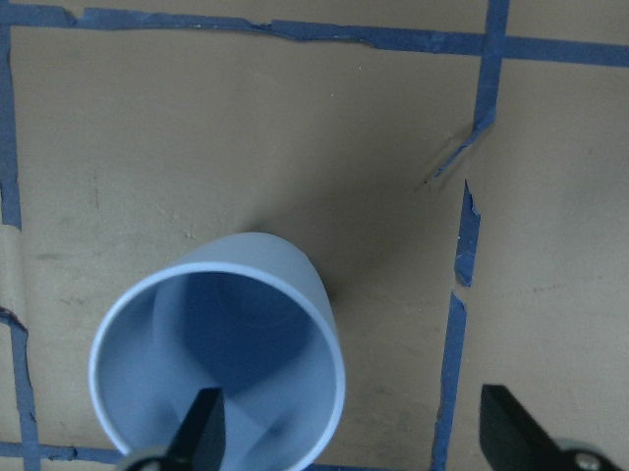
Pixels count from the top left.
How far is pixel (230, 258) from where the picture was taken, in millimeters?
144
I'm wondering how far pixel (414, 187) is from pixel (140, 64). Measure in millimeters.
145
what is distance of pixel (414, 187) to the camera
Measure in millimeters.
226
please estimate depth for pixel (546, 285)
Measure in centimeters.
23.6
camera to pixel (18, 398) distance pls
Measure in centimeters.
25.5
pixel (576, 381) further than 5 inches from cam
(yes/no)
yes
